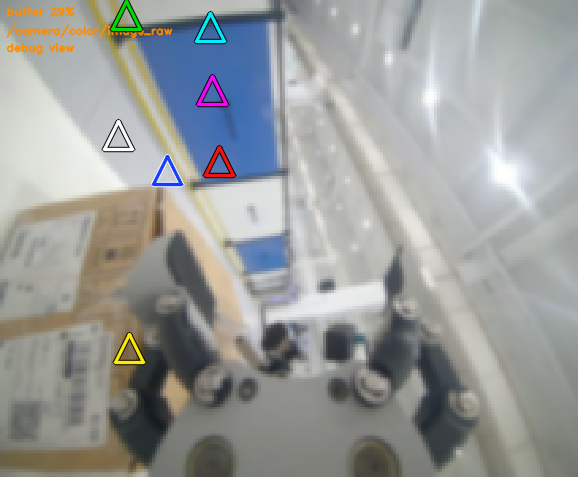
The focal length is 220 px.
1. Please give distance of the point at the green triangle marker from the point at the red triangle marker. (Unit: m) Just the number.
1.30
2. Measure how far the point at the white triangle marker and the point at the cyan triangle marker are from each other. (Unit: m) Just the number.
0.99
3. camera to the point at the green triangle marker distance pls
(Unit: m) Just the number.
1.27
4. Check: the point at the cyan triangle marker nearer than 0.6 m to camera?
No
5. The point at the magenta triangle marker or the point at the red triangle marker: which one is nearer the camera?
point at the magenta triangle marker
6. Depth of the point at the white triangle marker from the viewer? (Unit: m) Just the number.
1.28
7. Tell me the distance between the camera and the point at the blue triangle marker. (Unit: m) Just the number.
1.91
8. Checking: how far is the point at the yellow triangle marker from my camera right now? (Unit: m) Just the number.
0.15
